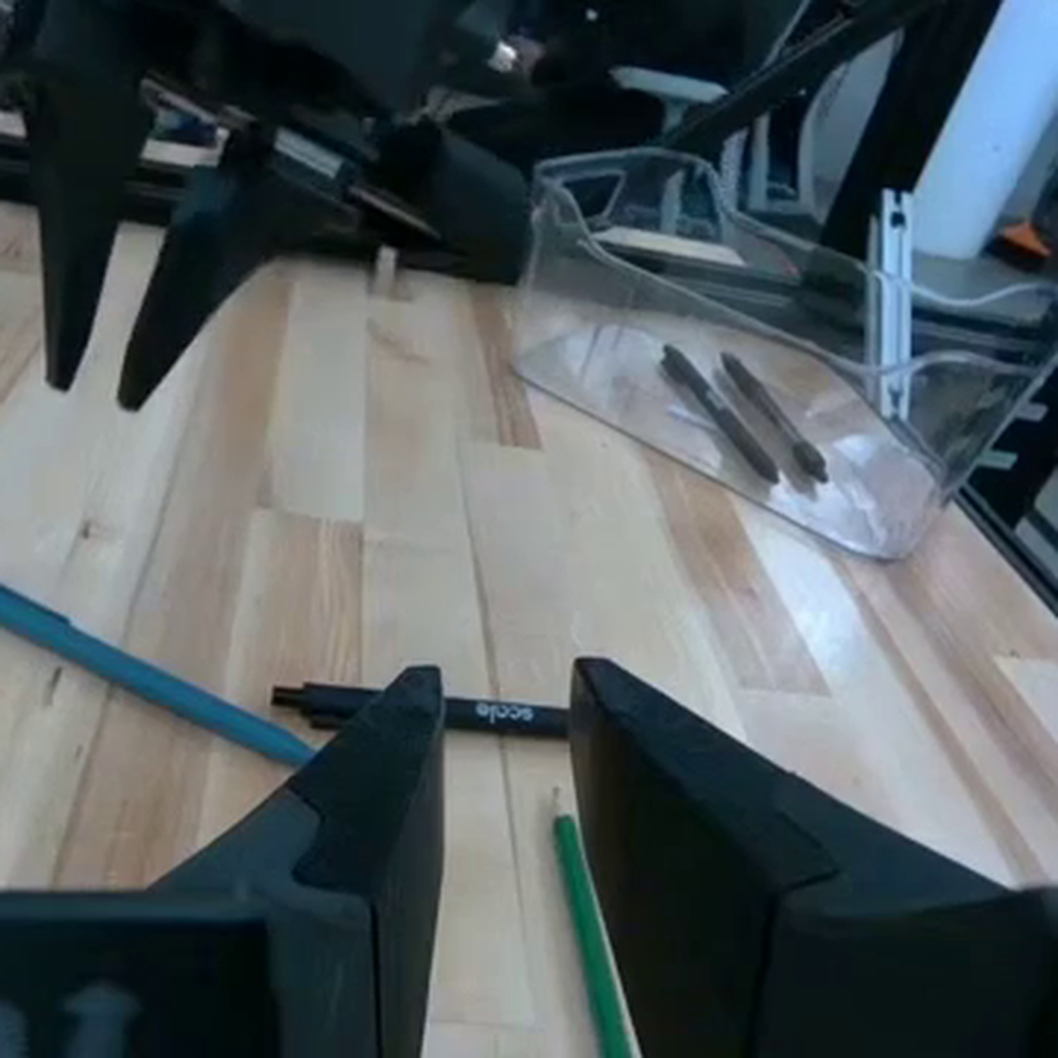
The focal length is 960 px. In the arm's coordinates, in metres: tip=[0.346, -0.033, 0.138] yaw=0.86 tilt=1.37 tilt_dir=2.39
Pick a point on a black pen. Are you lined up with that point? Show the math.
Black pen: pixel (683, 371)
Going straight down, the gripper lands: below the picture
Gap right in the picture ≈ 0.139 m
Gap up in the picture ≈ 0.358 m
Picture right, in the arm's axes = (cos(yaw), sin(yaw)) = (cos(0.86), sin(0.86)) = (0.652, 0.758)
Picture up, in the arm's axes = (-sin(yaw), cos(yaw)) = (-0.758, 0.652)
Move = gap right × picture right + gap up × picture up = 0.139 × (0.652, 0.758) + 0.358 × (-0.758, 0.652) = (-0.181, 0.339) m
Target = tip + move = (0.346, -0.033) + (-0.181, 0.339) = (0.165, 0.306) m
Distance to move = √((-0.181)² + 0.339²) = 0.384 m
Lined up (within 0.02 m)? 0.384 ≥ 0.02, so no
